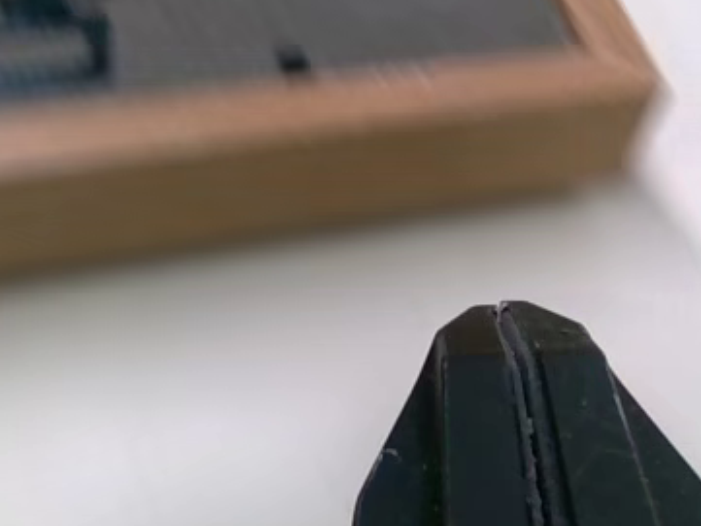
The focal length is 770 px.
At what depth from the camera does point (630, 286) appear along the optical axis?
0.398ft

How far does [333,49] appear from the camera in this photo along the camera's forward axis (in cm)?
11.3

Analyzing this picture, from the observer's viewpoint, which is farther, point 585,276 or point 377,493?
point 585,276

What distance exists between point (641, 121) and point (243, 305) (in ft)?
0.222

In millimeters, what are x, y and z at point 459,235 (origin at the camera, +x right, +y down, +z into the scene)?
(18, -5, 125)

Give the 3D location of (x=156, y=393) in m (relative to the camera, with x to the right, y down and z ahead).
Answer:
(-0.027, 0.018, 0.110)

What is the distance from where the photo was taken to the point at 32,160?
0.102 metres

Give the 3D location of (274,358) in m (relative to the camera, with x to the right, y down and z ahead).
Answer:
(-0.011, 0.014, 0.114)

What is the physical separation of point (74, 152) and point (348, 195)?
0.126 ft

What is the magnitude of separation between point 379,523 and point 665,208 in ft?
0.296

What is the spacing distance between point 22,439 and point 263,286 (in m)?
0.039

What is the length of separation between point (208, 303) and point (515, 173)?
0.170 feet

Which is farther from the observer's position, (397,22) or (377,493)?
(397,22)

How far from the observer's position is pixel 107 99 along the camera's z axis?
10.7cm

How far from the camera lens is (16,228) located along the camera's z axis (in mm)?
109

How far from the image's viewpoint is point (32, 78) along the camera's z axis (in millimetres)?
110

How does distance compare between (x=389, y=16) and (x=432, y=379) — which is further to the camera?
(x=389, y=16)

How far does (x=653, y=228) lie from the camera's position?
12.7 cm

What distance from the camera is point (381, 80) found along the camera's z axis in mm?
108

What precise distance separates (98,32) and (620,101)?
7.7 centimetres

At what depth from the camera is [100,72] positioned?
0.111 meters
